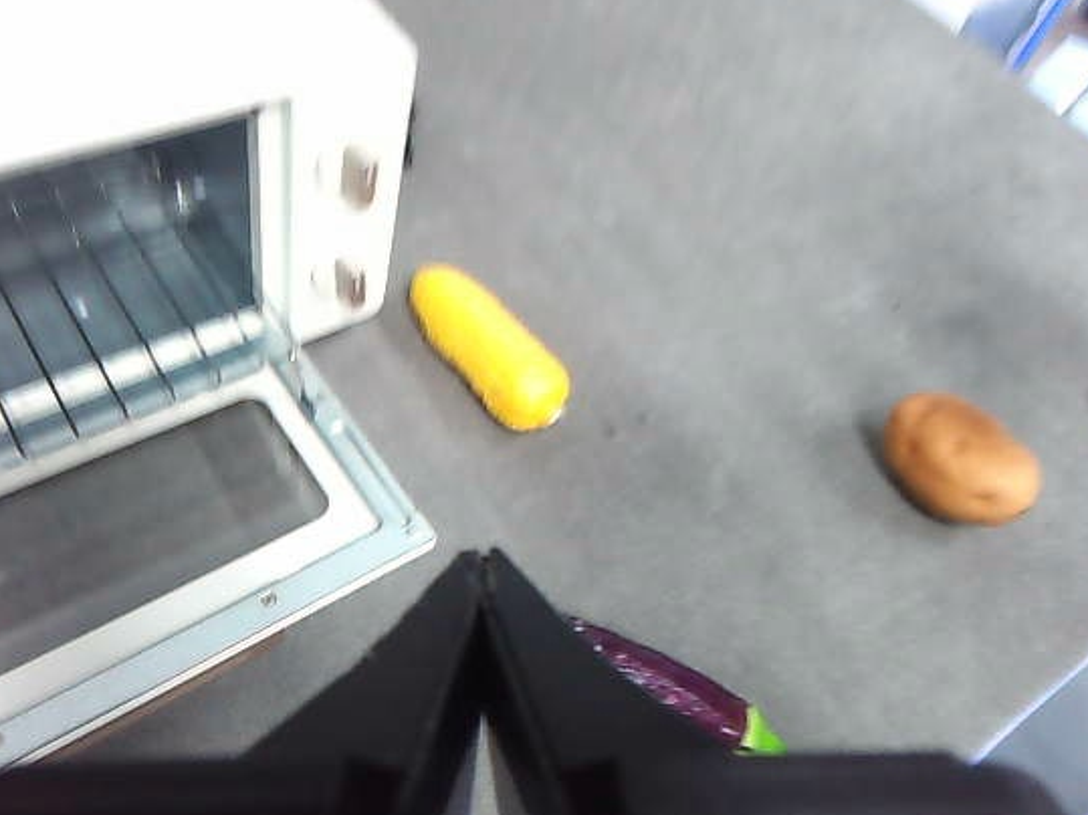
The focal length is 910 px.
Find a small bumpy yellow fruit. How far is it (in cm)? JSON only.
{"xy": [519, 382], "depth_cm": 53.7}
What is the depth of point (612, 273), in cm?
65.4
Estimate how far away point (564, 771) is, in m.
0.07
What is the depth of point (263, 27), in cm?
39.9
